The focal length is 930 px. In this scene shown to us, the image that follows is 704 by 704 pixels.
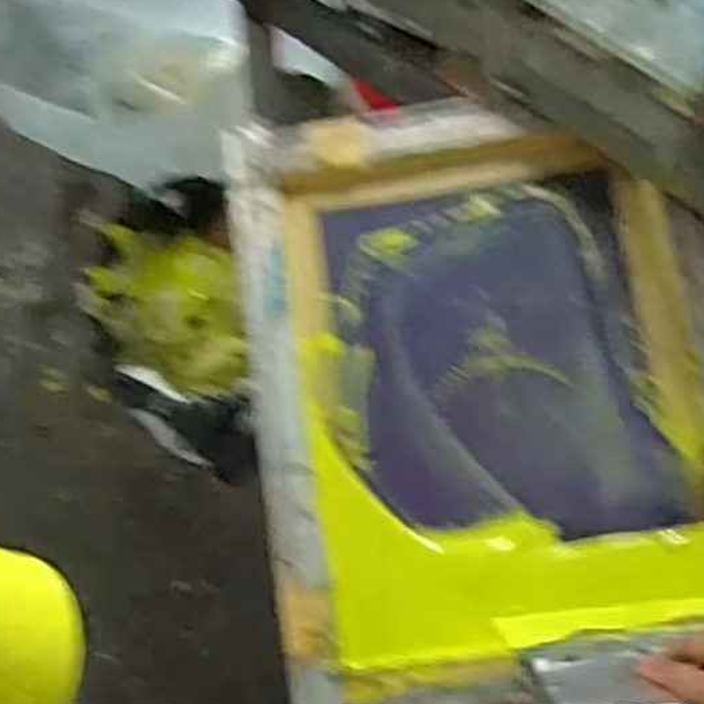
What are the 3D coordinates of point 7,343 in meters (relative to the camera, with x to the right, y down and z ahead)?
(-0.542, -0.013, 1.440)

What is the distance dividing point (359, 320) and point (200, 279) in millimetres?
464

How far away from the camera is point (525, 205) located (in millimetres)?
797

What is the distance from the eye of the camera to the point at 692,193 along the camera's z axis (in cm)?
72.7

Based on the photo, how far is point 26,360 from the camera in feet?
4.73

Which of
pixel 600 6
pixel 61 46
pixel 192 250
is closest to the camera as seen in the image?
pixel 600 6

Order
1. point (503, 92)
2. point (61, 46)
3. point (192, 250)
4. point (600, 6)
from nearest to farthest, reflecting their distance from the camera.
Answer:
point (600, 6)
point (503, 92)
point (192, 250)
point (61, 46)

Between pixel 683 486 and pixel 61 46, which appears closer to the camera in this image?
pixel 683 486

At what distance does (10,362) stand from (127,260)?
0.39 meters

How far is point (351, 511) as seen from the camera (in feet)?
2.30

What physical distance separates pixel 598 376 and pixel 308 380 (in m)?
0.23

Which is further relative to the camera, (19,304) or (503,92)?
(19,304)

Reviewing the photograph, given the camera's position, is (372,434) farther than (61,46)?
No

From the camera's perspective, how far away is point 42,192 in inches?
60.56

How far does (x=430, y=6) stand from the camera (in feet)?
2.58

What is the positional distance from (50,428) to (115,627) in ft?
1.07

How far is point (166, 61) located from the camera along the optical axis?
162.8 centimetres

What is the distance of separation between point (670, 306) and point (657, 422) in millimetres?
96

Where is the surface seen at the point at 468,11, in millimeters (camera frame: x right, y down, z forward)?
(93, -272, 771)

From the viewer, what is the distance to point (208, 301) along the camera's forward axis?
118.3cm

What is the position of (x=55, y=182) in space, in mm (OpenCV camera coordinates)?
(-488, -277, 1530)

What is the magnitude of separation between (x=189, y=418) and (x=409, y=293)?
0.44m

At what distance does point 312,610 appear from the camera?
2.229ft
